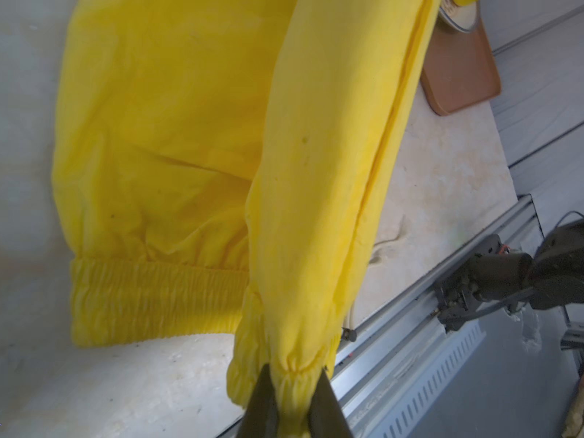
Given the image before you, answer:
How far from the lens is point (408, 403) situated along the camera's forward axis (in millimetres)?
293

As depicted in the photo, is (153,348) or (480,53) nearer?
(153,348)

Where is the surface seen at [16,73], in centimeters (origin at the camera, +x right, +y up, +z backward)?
(-17.7, 8.8, -15.0)

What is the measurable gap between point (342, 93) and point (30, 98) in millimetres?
208

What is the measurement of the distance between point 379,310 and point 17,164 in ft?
1.106

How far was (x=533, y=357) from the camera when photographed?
0.467 meters

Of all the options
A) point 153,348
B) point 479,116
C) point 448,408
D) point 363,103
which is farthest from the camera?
point 479,116

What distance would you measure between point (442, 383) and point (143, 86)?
1.469 feet

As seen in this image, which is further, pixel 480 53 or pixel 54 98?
pixel 480 53

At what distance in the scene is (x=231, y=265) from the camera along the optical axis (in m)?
0.182

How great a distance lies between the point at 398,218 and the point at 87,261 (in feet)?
1.071

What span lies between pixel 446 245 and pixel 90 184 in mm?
431

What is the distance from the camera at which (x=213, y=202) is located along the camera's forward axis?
0.183 metres

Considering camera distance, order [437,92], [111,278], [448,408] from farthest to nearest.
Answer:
[437,92]
[448,408]
[111,278]

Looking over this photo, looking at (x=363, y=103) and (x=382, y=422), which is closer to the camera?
(x=363, y=103)

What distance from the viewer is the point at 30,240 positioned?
142 millimetres

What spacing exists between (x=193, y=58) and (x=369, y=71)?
16.8cm

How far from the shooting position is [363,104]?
65 millimetres

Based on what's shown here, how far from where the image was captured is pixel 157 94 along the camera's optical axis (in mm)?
171

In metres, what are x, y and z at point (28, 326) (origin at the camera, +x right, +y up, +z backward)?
(-0.158, -0.060, -0.137)

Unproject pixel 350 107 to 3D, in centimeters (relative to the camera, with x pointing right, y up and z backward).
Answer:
(1.5, 2.7, -6.4)

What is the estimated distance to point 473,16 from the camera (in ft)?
1.543

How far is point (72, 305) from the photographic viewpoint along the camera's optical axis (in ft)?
0.454
